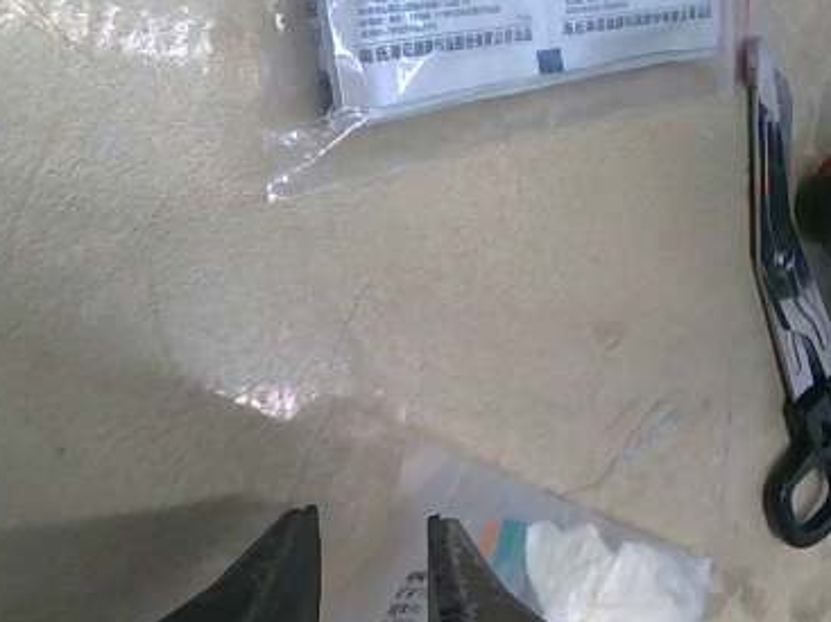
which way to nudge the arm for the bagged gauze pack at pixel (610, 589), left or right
right
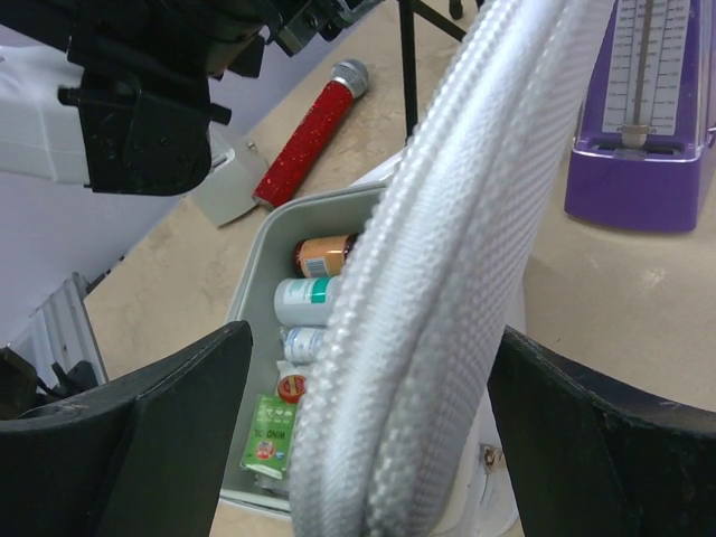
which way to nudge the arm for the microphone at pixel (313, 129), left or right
left
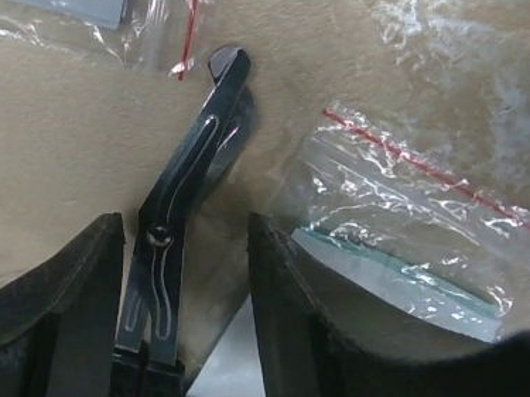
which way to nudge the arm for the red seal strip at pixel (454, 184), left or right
right
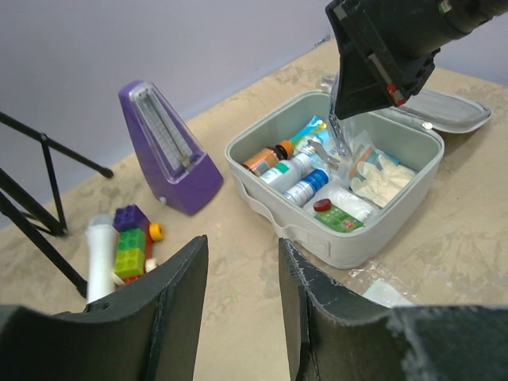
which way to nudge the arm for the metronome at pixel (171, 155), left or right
left
